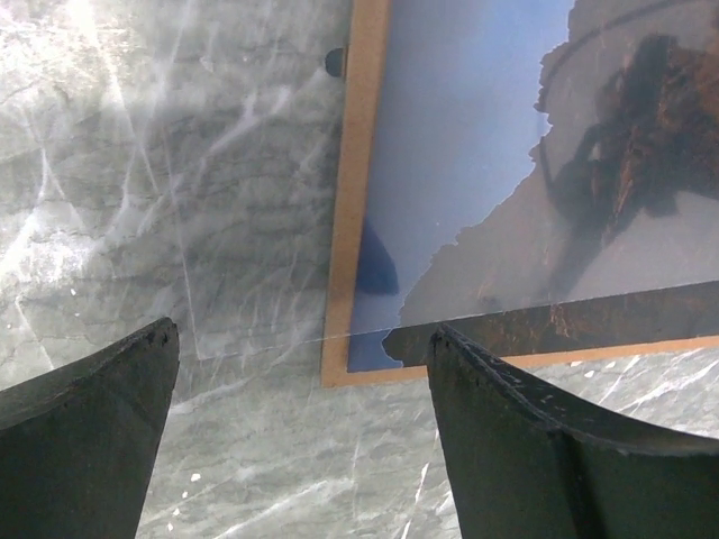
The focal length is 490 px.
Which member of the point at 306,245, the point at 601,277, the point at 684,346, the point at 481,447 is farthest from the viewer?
the point at 684,346

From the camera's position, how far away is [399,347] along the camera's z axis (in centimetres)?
17.6

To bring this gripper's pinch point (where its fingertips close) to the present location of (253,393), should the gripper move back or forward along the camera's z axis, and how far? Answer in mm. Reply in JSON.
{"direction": "forward", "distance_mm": 23}

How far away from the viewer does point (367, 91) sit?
0.131m

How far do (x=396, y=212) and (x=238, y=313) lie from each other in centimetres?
6.0

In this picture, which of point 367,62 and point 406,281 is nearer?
point 367,62

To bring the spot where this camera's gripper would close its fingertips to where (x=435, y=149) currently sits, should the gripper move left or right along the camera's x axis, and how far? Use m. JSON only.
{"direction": "right", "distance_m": 0.040}

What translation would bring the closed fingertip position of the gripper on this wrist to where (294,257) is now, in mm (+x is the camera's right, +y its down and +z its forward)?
(-3, -22, 3)

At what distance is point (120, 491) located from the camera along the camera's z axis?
10.2 centimetres

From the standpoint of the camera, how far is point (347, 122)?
5.27 inches

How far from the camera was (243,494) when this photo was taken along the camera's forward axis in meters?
0.194

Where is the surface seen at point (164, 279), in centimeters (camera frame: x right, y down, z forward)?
(-5.9, 0.3, 14.2)

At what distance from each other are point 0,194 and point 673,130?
8.05 inches

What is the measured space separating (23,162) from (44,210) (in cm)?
1.3

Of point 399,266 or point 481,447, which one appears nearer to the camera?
point 481,447

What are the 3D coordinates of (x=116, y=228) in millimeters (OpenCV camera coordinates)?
(-68, -11, 130)

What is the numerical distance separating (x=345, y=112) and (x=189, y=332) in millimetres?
84

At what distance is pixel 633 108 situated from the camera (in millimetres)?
159

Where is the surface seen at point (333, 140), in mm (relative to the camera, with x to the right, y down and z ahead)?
(-8, -36, 138)

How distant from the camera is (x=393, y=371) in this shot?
0.594ft

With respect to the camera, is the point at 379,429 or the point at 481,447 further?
the point at 379,429

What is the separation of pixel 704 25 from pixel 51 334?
218 millimetres

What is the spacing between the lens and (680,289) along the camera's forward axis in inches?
8.12

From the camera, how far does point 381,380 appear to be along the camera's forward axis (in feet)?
0.595

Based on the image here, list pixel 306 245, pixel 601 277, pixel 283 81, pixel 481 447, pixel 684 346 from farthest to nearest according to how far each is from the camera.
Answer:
pixel 684 346
pixel 601 277
pixel 306 245
pixel 283 81
pixel 481 447

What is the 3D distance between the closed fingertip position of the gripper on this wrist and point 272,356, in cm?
2.5

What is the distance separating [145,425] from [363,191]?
0.087 m
